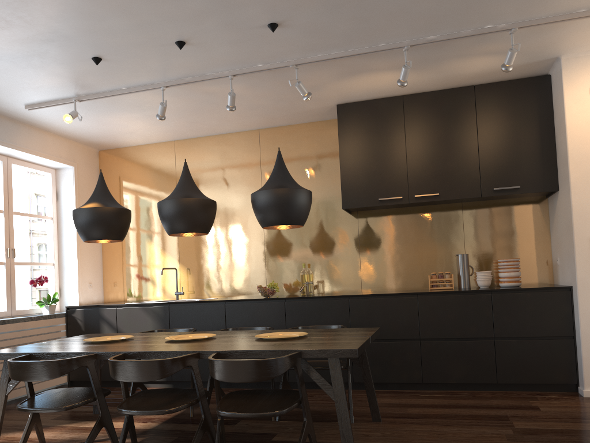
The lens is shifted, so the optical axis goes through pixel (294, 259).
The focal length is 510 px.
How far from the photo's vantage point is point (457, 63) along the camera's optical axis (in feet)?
14.0

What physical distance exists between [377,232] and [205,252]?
6.58 ft

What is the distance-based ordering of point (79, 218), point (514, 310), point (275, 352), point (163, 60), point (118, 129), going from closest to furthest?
point (275, 352) → point (79, 218) → point (163, 60) → point (514, 310) → point (118, 129)

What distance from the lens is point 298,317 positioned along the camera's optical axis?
4.91 metres

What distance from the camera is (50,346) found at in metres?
3.55

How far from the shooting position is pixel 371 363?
471cm

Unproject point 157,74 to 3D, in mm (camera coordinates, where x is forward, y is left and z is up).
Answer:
(4178, 1131, 1516)

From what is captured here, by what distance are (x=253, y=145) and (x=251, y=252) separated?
1220 millimetres

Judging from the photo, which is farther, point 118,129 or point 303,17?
point 118,129

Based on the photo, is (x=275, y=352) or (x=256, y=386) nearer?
(x=275, y=352)

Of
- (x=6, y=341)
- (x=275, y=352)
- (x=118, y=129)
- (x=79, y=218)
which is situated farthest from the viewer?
(x=118, y=129)

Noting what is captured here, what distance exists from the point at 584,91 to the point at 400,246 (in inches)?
83.6

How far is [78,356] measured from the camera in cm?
300

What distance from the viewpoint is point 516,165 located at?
15.2 ft

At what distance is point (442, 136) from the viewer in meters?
4.81

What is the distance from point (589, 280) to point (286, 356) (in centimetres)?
286

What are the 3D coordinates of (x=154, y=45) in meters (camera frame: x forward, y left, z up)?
(3.66, 1.01, 1.54)

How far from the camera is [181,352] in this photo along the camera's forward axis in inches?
117

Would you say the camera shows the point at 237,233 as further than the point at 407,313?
Yes

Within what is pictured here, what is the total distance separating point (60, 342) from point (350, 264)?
2947 millimetres

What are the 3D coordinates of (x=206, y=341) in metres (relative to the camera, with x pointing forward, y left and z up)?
(3.40, 0.59, -0.54)

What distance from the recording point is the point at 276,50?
3.84 metres

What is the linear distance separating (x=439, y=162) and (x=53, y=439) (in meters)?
3.97
